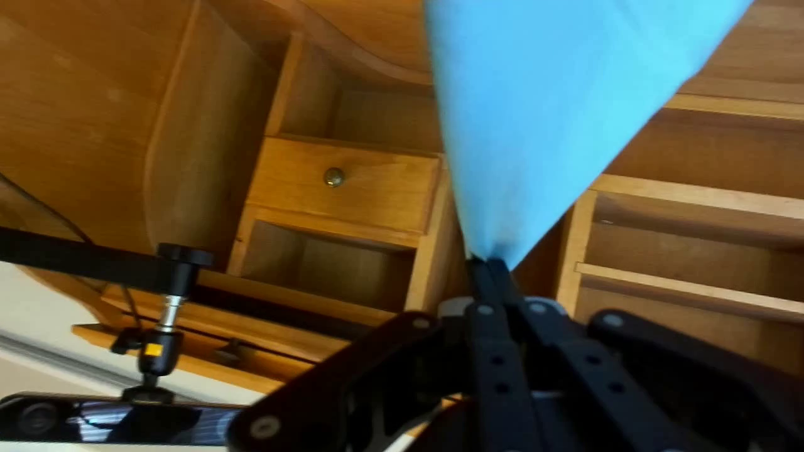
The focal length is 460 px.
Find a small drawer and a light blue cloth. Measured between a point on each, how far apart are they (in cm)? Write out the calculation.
Small drawer: pixel (336, 181), depth ~ 47.3 cm
Light blue cloth: pixel (559, 71), depth ~ 13.9 cm
Offset in the image plane ~ 11.8 cm
Depth offset = 47.3 - 13.9 = 33.4 cm
Distance = sqrt(offset in the image plane**2 + depth offset**2) = sqrt(11.8**2 + 33.4**2) = 35.4 cm
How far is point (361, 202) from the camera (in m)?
0.476
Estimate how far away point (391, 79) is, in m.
0.597
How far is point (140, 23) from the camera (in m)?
0.462
